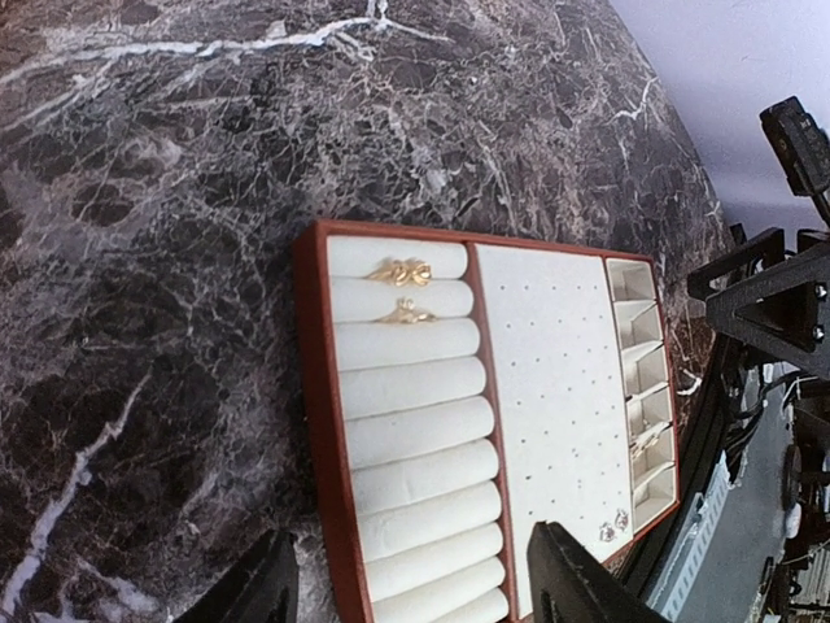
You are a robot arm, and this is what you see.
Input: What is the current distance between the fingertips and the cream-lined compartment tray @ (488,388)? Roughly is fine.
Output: about 3 in
